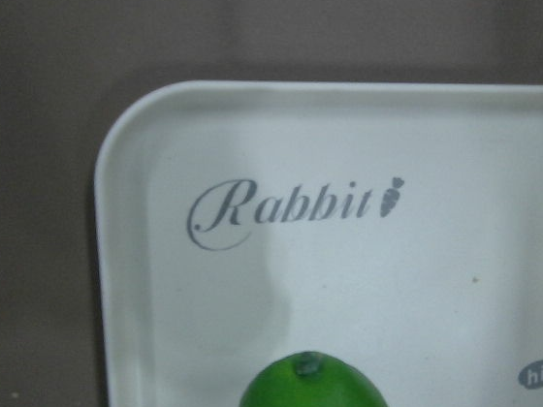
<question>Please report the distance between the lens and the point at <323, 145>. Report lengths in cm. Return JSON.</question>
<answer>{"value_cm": 17.8}</answer>
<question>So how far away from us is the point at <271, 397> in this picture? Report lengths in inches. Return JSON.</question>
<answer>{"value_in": 5.1}</answer>
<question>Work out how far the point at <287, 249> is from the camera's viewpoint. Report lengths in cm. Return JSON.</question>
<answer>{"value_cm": 18.4}</answer>
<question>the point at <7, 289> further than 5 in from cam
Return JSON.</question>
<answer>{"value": true}</answer>
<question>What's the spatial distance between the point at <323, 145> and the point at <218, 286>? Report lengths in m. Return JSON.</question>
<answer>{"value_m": 0.070}</answer>
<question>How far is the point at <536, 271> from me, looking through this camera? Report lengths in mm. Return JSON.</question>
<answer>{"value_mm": 212}</answer>
